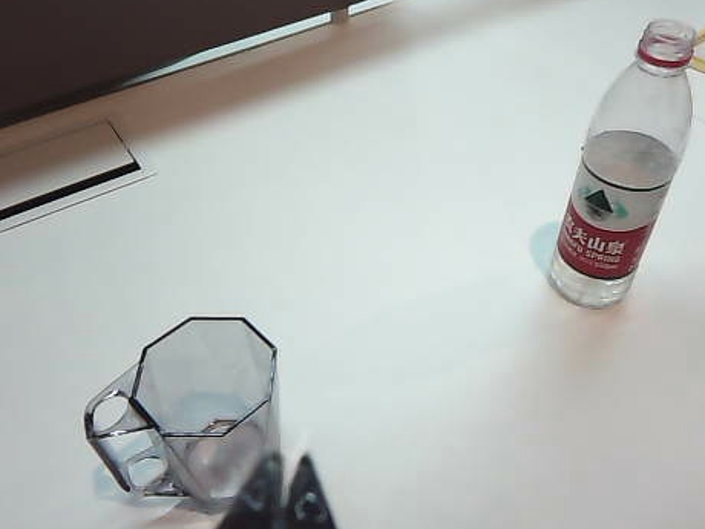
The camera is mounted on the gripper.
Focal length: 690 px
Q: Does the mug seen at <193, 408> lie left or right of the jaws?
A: left
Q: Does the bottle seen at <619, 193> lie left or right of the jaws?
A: right
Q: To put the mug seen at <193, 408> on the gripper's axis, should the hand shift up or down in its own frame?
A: down
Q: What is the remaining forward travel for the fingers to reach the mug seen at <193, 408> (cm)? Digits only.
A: 27.0
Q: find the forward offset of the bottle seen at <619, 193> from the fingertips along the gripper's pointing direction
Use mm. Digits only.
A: 346
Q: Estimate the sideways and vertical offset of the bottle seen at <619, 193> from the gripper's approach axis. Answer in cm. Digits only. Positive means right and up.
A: 18.1, -14.0
